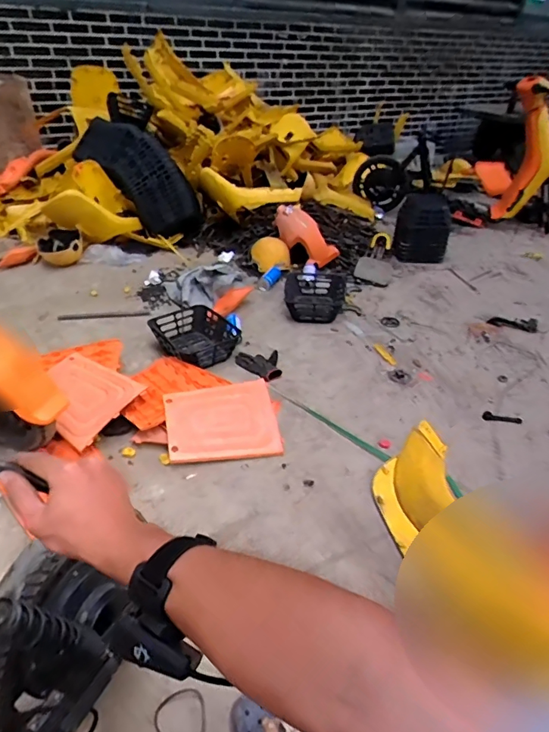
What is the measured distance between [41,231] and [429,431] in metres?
2.480

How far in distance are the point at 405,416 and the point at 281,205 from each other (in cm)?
164.2

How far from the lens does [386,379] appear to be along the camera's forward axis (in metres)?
1.769

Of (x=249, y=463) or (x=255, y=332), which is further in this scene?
(x=255, y=332)

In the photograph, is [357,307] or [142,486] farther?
[357,307]

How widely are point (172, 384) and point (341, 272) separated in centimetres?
136.9

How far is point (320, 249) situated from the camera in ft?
8.352

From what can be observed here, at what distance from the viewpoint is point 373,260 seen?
9.298 ft

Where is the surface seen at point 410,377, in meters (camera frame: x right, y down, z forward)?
(0.521, 0.044, 1.787)

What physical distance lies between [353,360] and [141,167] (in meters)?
1.720

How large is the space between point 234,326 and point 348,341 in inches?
20.18

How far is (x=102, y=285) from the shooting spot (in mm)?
2335

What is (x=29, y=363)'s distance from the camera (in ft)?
4.035

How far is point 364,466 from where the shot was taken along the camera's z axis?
134.9 centimetres

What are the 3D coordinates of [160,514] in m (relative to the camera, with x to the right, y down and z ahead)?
(-0.298, 0.389, 1.221)

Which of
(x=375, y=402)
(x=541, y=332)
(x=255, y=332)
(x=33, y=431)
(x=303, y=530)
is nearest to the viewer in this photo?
(x=303, y=530)

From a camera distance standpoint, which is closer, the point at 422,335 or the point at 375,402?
the point at 375,402

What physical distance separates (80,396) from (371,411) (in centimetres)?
93.9

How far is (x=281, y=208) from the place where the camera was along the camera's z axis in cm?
268.6

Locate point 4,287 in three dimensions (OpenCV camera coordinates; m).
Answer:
(-1.338, -0.388, 2.311)

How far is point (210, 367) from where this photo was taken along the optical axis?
1.792 metres

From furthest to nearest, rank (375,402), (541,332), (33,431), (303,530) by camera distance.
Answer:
(541,332)
(375,402)
(33,431)
(303,530)

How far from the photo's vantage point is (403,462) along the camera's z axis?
0.840 m
